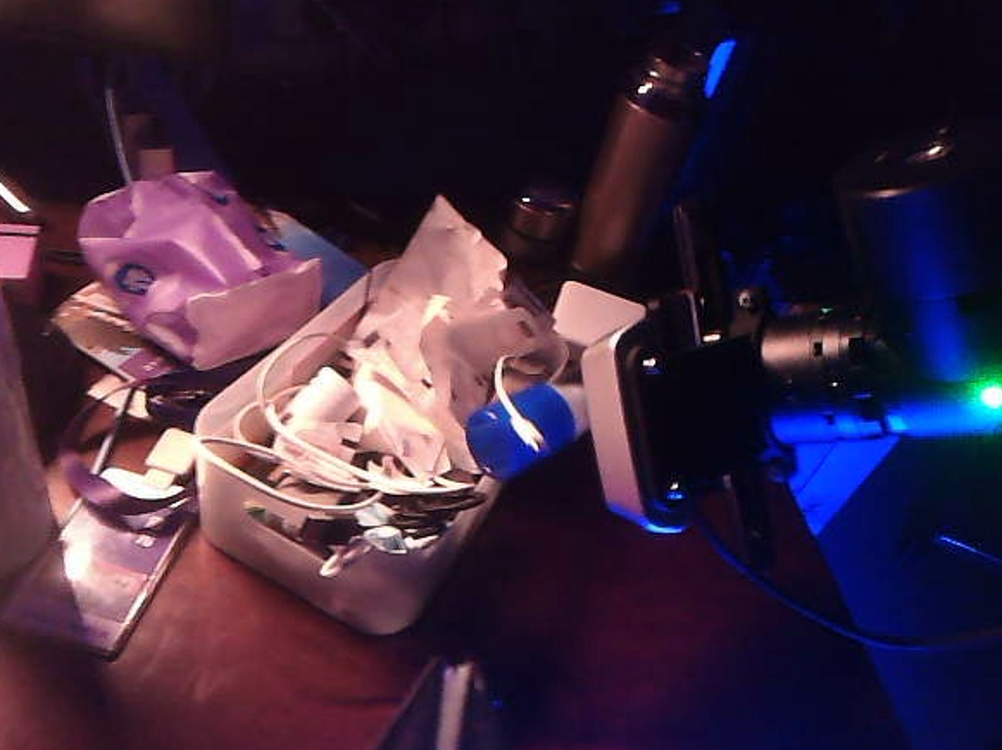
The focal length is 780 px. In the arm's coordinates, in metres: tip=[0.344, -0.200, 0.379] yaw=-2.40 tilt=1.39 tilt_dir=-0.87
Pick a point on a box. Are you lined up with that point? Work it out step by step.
Box: at (380, 587)
Spot straight below the gripper: below the picture
Offset right in the picture: about -0.018 m
Offset up in the picture: about 0.192 m
Picture right, in the arm's axes = (cos(yaw), sin(yaw)) = (cos(-2.40), sin(-2.40)) = (-0.737, -0.675)
Picture up, in the arm's axes = (-sin(yaw), cos(yaw)) = (0.675, -0.737)
Move = offset right * picture right + offset up * picture up = -0.018 * (-0.737, -0.675) + 0.192 * (0.675, -0.737) = (0.143, -0.129) m
New position = tip + move = (0.344, -0.200) + (0.143, -0.129) = (0.487, -0.329) m
Distance to move = sqrt(0.143^2 + (-0.129)^2) = 0.193 m
Lined up (within 0.02 m)? 0.193 >= 0.02, so no
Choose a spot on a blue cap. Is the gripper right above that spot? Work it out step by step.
Blue cap: at (551, 418)
Spot straight below the gripper: below the picture
Offset right in the picture: about 0.049 m
Offset up in the picture: about 0.219 m
Picture right, in the arm's axes = (cos(yaw), sin(yaw)) = (cos(-2.40), sin(-2.40)) = (-0.737, -0.675)
Picture up, in the arm's axes = (-sin(yaw), cos(yaw)) = (0.675, -0.737)
Move = offset right * picture right + offset up * picture up = 0.049 * (-0.737, -0.675) + 0.219 * (0.675, -0.737) = (0.112, -0.194) m
New position = tip + move = (0.344, -0.200) + (0.112, -0.194) = (0.456, -0.394) m
Distance to move = sqrt(0.112^2 + (-0.194)^2) = 0.224 m
Lined up (within 0.02 m)? 0.224 >= 0.02, so no
